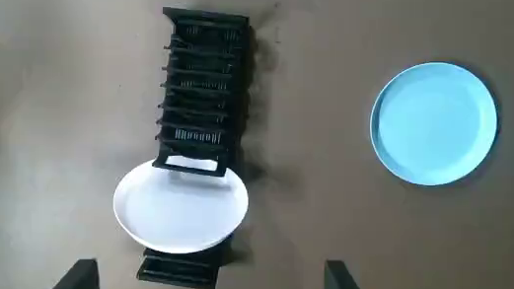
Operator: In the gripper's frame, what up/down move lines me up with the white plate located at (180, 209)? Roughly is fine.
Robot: down: 10 centimetres
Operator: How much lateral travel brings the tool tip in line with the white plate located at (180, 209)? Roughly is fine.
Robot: left: 7 centimetres
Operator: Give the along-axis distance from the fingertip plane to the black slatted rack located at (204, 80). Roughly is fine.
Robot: 42 centimetres
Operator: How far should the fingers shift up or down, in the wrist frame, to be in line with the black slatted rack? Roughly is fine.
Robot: up: 8 centimetres
